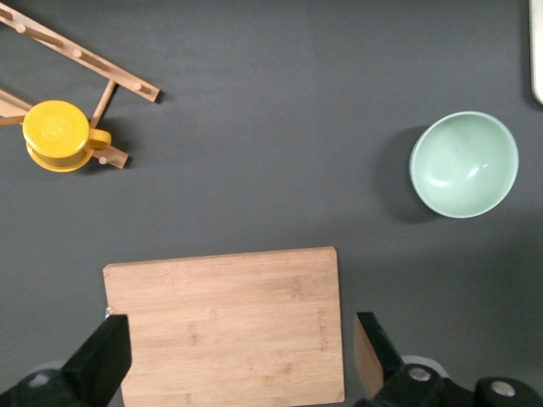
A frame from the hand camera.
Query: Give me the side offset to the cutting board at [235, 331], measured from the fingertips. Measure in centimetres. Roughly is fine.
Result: 4 to the left
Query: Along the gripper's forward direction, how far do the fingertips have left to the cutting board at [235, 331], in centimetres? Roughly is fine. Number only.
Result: 38
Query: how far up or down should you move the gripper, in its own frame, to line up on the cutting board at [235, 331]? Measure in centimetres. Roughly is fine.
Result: 18 down
